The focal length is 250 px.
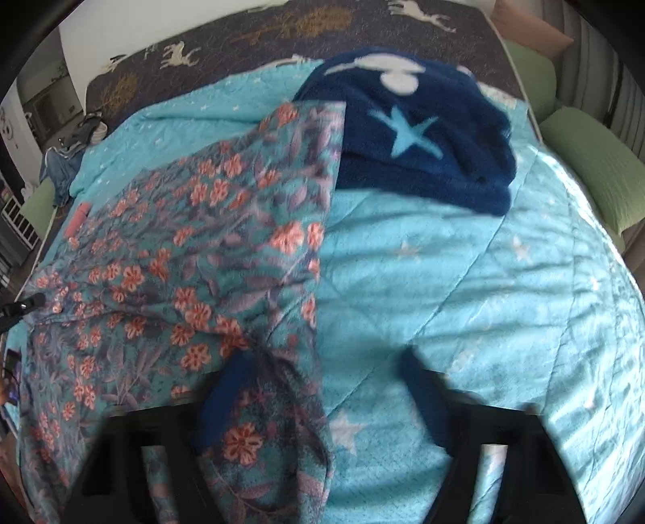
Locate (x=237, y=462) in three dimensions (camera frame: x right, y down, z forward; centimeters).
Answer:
(-4.0, 8.3, 8.7)

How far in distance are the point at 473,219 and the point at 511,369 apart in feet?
0.385

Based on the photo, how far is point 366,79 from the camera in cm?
16.3

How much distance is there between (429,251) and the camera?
0.486ft

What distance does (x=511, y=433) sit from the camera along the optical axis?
4.9cm

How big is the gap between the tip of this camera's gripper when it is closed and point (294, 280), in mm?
41

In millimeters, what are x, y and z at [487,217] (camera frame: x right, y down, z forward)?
(134, -53, 168)

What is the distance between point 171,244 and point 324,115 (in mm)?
152

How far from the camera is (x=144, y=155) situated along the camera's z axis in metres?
0.511

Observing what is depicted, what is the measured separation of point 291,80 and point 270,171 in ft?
1.785

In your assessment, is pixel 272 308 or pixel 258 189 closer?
pixel 272 308

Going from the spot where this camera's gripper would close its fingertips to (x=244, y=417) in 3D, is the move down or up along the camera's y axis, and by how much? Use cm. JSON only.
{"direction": "down", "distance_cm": 2.6}

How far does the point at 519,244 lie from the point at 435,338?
122mm

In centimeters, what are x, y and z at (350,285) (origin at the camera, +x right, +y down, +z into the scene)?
(1.4, 0.1, 13.6)

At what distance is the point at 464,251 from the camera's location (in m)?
0.149

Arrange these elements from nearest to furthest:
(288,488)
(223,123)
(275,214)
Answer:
(288,488) → (275,214) → (223,123)

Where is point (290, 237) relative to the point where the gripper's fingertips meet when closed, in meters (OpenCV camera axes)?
(-0.020, -0.062, 0.009)

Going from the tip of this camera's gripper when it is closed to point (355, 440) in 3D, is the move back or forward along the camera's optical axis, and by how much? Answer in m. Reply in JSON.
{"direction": "back", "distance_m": 0.037}

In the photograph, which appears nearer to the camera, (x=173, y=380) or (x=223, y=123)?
(x=173, y=380)

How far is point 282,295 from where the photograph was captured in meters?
0.125

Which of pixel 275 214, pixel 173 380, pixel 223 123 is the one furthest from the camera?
pixel 223 123

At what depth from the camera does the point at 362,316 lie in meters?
0.125

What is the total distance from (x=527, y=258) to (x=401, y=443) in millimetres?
163

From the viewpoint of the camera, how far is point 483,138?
0.468 ft

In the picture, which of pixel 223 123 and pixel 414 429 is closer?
pixel 414 429

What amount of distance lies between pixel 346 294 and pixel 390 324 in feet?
0.092

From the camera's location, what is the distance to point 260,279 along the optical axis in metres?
0.131
